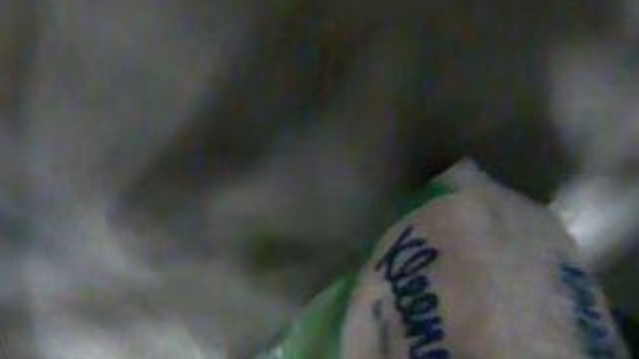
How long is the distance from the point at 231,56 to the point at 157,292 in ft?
0.172

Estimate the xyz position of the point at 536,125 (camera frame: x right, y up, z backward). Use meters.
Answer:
(0.033, 0.008, -0.100)

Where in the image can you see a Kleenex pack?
[473, 320]

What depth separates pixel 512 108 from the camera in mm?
98

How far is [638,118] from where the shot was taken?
9.9cm

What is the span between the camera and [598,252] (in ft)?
0.377

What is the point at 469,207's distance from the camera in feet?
0.292

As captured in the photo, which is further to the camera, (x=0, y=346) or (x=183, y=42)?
(x=0, y=346)

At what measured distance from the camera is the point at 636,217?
4.34 inches

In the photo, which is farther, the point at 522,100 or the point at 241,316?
the point at 241,316

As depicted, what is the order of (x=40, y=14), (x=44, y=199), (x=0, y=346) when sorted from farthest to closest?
(x=0, y=346) → (x=44, y=199) → (x=40, y=14)

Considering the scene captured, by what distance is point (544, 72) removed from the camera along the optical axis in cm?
9.4

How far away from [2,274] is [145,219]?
0.032m

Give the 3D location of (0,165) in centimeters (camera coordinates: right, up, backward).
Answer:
(-5.2, 0.2, -10.3)

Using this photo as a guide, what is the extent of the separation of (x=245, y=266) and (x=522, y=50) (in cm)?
6.0

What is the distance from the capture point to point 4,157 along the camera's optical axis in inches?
4.01

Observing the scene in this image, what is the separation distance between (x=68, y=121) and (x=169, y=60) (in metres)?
0.020

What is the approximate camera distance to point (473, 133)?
0.100 meters
